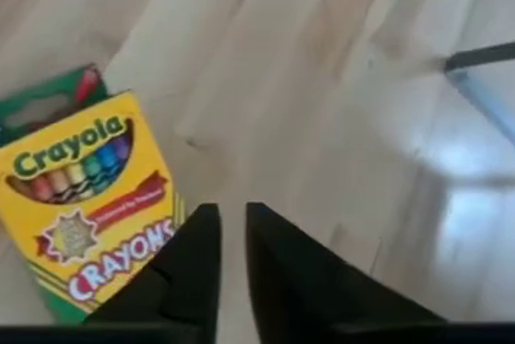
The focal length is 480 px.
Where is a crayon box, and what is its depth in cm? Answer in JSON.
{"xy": [70, 169], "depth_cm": 20.0}
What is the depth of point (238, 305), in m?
0.266
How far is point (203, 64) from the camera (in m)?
0.261
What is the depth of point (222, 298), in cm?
26.1
